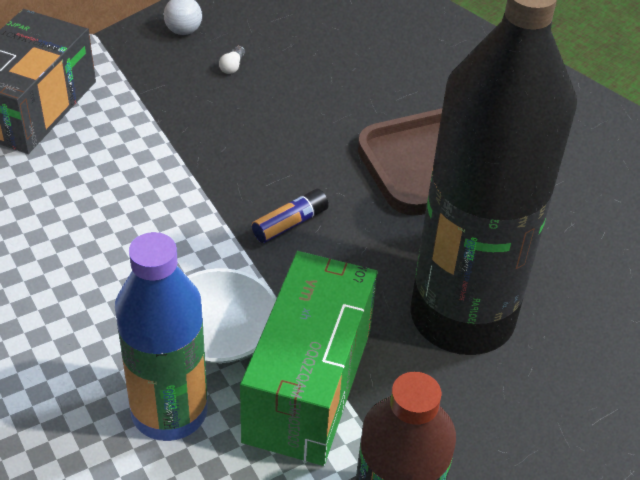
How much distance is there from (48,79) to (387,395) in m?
0.43

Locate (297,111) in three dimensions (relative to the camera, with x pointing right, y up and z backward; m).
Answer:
(-0.022, 0.127, -1.060)

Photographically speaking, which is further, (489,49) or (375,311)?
(375,311)

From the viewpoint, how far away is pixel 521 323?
2.912 feet

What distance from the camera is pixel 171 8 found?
1111mm

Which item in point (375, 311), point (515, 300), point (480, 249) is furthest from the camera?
point (375, 311)

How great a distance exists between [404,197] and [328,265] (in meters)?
0.17

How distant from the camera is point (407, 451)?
663 millimetres

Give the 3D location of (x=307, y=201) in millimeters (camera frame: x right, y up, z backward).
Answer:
(-11, 34, -946)

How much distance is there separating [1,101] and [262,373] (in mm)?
390

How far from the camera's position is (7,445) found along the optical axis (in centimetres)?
78.5

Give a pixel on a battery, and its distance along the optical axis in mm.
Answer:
(290,215), 935 mm

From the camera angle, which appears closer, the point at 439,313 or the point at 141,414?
the point at 141,414

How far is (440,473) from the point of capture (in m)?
0.68

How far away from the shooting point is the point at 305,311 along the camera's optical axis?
0.79 m

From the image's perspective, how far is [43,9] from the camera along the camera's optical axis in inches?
56.33

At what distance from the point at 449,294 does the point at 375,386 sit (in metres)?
0.09

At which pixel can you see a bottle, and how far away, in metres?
[162,341], 0.707 metres

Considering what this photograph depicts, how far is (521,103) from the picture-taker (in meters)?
0.69
